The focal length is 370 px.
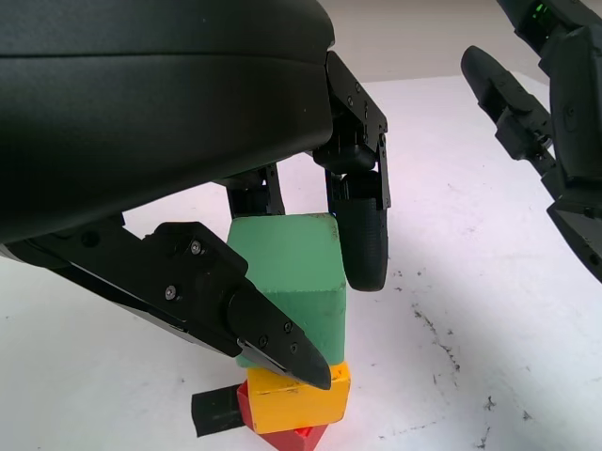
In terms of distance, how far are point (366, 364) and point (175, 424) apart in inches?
5.38

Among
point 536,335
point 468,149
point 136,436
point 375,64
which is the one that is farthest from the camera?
point 375,64

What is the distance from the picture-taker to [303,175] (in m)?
0.44

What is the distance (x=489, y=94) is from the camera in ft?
0.76

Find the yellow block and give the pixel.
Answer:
(301, 399)

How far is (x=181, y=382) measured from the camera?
255 millimetres

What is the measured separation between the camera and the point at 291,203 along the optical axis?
1.324 feet

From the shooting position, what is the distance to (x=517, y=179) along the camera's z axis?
1.544 feet

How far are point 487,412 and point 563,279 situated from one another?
17.0 centimetres

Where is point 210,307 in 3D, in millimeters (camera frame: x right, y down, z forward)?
(-23, 22, 94)

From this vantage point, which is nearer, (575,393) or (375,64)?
(575,393)

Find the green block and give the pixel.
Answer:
(291, 273)

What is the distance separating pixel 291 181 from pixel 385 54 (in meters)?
0.41

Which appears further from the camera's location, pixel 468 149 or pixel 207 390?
pixel 468 149

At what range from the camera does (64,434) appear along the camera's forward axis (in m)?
0.23

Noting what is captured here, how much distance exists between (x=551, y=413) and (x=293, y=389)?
0.20 metres

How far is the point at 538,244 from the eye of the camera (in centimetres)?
37.7

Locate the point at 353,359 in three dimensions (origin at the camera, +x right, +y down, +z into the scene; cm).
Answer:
(3.9, 10.2, 27.5)

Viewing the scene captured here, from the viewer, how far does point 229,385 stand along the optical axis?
25.5 cm
